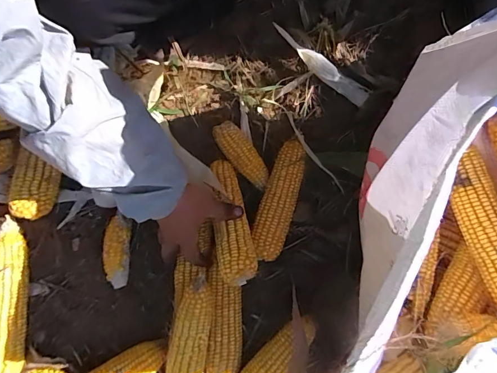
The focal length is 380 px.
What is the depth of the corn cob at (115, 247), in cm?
54.8
